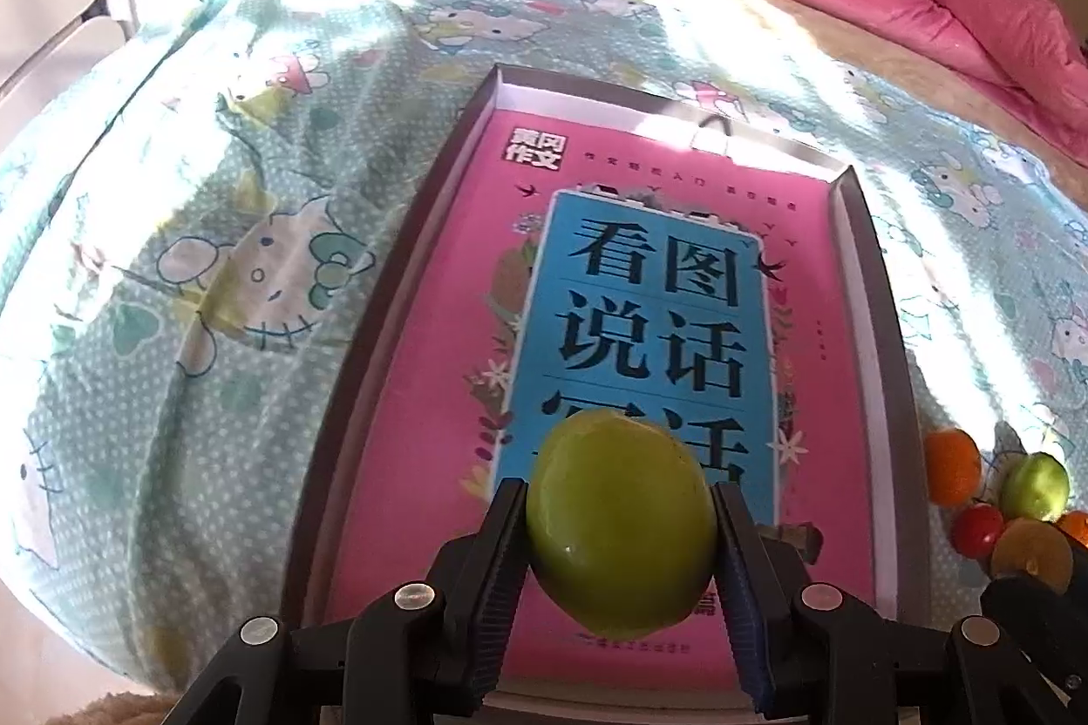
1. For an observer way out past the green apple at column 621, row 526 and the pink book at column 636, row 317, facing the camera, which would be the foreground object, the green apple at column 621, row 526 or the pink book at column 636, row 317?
the pink book
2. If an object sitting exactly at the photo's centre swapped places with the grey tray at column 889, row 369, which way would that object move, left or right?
right
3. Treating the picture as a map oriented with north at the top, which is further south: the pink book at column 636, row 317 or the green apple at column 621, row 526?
the green apple
